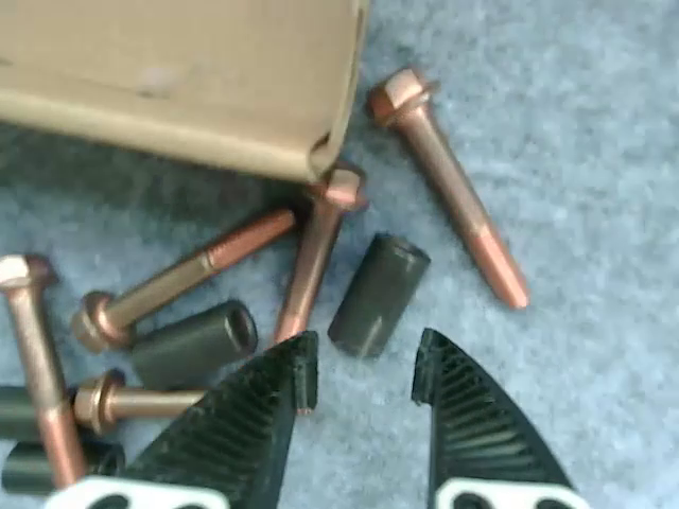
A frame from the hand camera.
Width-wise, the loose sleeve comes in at seventeen millimetres.
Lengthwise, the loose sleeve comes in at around thirty-nine millimetres.
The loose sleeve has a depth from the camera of one hundred thirty-seven millimetres.
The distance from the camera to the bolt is one hundred thirty-five millimetres.
